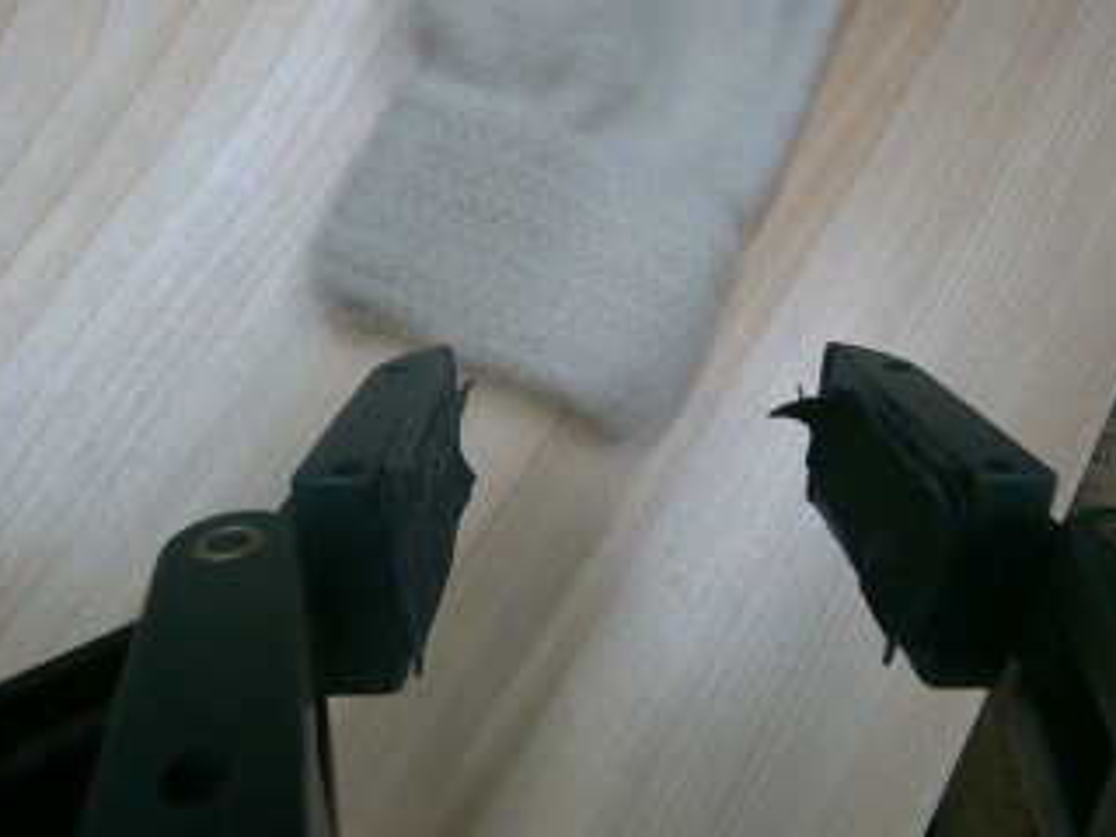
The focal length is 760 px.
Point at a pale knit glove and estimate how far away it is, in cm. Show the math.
Position in the image: (566, 169)
Edge pixels: (405, 82), (747, 224)
Span in the image = sqrt((747 - 405)^2 + (224 - 82)^2) = 370 px
Actual span: about 7.5 cm
Distance = focal length * actual span / span in the image = 760 * 7.5 / 370 = 15.4 cm
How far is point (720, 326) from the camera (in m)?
0.165
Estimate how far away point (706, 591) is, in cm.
15.4
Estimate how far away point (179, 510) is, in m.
0.139
